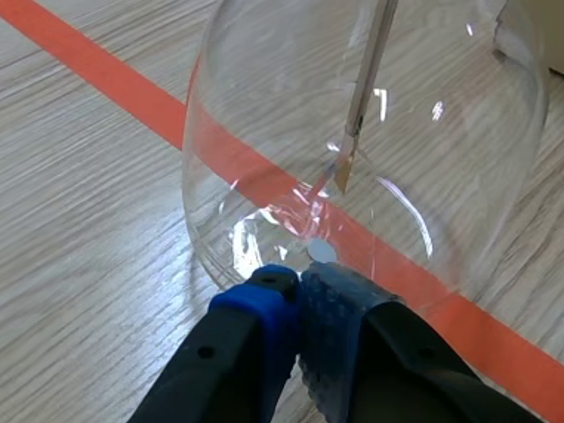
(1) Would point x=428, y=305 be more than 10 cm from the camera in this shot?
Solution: Yes
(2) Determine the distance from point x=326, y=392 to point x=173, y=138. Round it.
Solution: 14 cm
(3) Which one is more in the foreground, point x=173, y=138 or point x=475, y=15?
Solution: Point x=475, y=15
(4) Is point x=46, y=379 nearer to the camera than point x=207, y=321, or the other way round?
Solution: Point x=207, y=321
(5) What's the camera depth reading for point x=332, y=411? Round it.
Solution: 11 cm
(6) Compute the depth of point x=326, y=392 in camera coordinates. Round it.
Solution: 12 cm
